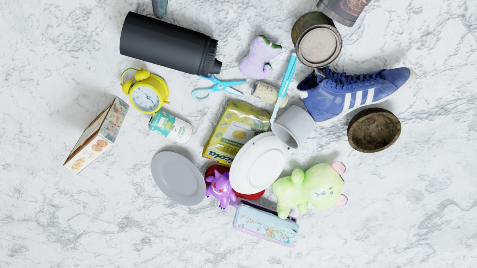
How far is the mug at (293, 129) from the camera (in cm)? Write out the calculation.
Edges: (280, 140), (308, 112)
Real size across the view ~ 9.2 cm
Size in the image = sqrt((308 - 280)**2 + (140 - 112)**2) = 40 px
Focal length ~ 340 px
Depth = focal length * real size / size in the image = 340 * 9.2 / 40 = 78.2 cm
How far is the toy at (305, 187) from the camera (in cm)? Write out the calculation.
Edges: (271, 186), (345, 169)
Real size across the view ~ 20.7 cm
Size in the image = sqrt((345 - 271)**2 + (186 - 169)**2) = 76 px
Depth = focal length * real size / size in the image = 340 * 20.7 / 76 = 92.6 cm
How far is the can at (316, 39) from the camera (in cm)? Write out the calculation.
Edges: (316, 11), (316, 68)
Real size across the view ~ 11.3 cm
Size in the image = 68 - 11 = 57 px
Depth = focal length * real size / size in the image = 340 * 11.3 / 57 = 67.4 cm
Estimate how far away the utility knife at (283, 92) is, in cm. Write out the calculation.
Edges: (295, 53), (272, 123)
Real size across the view ~ 16.2 cm
Size in the image = sqrt((295 - 272)**2 + (123 - 53)**2) = 74 px
Depth = focal length * real size / size in the image = 340 * 16.2 / 74 = 74.4 cm
